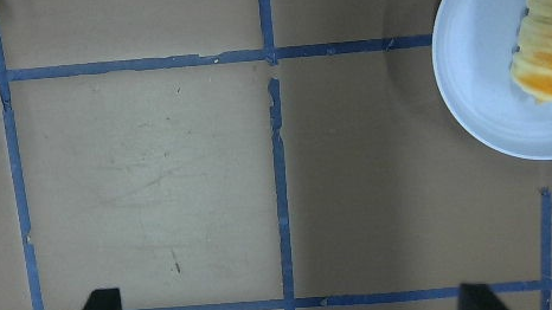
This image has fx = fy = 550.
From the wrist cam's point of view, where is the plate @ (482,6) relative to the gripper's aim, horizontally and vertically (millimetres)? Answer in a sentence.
The planar move that aligns the end effector with the plate @ (482,6) is 189 millimeters to the right and 104 millimeters up.
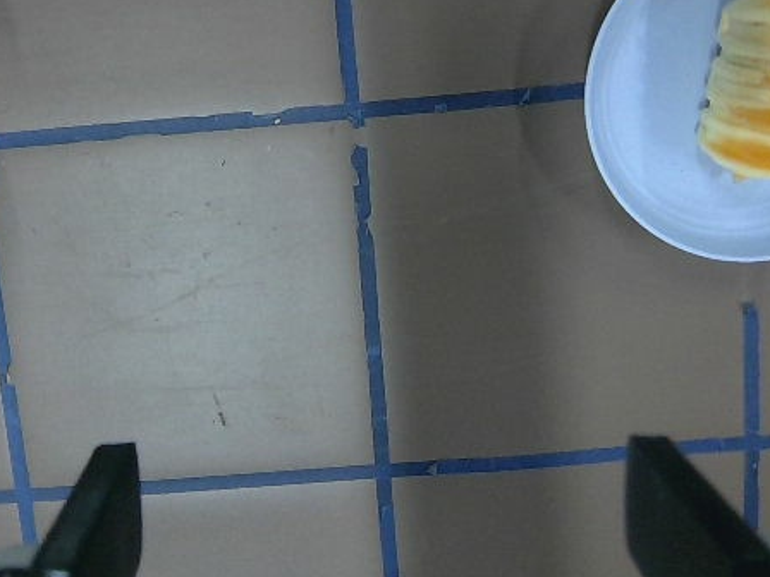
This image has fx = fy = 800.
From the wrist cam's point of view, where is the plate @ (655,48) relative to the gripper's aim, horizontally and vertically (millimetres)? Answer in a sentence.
The planar move that aligns the end effector with the plate @ (655,48) is 189 millimeters to the right and 95 millimeters up.
